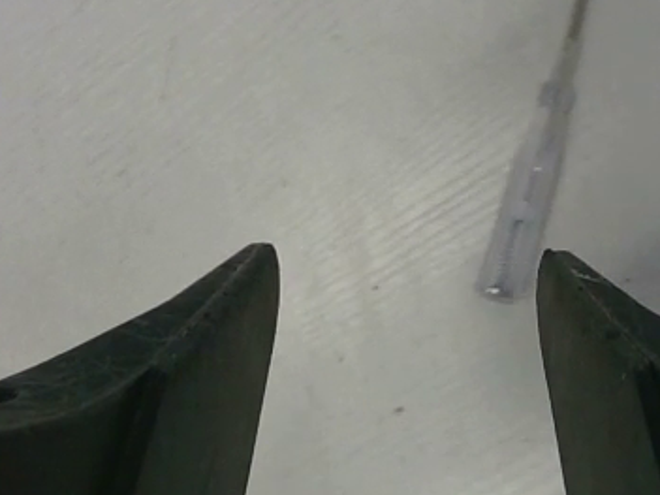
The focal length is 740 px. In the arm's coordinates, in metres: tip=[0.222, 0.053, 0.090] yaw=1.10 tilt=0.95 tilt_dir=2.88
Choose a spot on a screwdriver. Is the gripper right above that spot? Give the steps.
Screwdriver: pixel (512, 253)
Going straight down, the gripper lands at: (491, 242)
Gap right in the picture ≈ 0.006 m
Gap up in the picture ≈ -0.004 m
Picture right, in the arm's axes = (cos(yaw), sin(yaw)) = (cos(1.10), sin(1.10)) = (0.454, 0.891)
Picture up, in the arm's axes = (-sin(yaw), cos(yaw)) = (-0.891, 0.454)
Move = gap right * picture right + gap up * picture up = 0.006 * (0.454, 0.891) + (-0.004) * (-0.891, 0.454) = (0.006, 0.004) m
Target = tip + move = (0.222, 0.053) + (0.006, 0.004) = (0.228, 0.057) m
Distance to move = sqrt(0.006^2 + 0.004^2) = 0.007 m
Lined up (within 0.02 m)? 0.007 < 0.02, so yes
